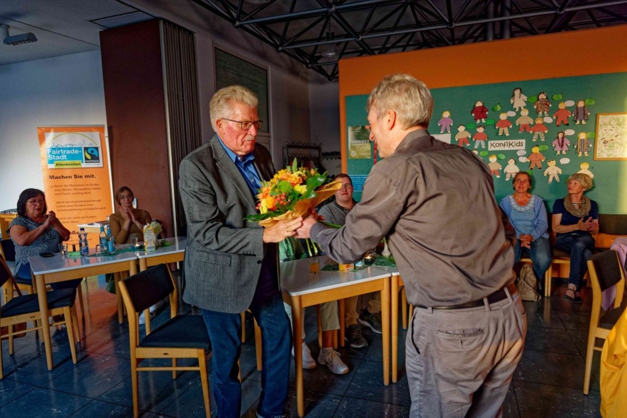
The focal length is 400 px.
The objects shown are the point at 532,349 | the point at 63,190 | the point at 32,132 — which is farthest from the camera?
the point at 32,132

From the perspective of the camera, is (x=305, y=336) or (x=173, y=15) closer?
(x=305, y=336)

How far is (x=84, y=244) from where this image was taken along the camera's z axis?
370cm

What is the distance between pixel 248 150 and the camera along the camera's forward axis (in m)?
2.13

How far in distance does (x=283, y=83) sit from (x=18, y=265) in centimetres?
657

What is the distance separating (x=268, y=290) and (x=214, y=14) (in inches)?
231

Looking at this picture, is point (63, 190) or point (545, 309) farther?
point (63, 190)

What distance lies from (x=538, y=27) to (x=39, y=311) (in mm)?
9777

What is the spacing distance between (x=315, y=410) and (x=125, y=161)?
492cm

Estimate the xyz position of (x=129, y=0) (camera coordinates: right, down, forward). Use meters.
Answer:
(-2.29, -2.60, 5.00)

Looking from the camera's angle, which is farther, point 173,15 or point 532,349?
point 173,15

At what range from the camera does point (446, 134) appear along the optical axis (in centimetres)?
585

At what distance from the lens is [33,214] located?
3.95 m

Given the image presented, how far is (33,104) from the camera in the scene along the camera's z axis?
7.70m

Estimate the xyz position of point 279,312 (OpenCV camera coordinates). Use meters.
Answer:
(-0.19, 0.59, 2.27)

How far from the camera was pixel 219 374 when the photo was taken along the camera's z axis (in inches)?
85.4

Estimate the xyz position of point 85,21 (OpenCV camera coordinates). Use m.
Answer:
(-3.20, -2.64, 5.64)

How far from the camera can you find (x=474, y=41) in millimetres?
8984

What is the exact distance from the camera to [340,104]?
627 cm

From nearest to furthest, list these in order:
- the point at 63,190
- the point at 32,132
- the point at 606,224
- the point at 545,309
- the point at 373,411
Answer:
the point at 373,411 → the point at 545,309 → the point at 606,224 → the point at 63,190 → the point at 32,132

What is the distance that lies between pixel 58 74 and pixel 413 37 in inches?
283

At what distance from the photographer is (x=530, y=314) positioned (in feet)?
13.8

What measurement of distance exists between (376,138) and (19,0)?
5.69 meters
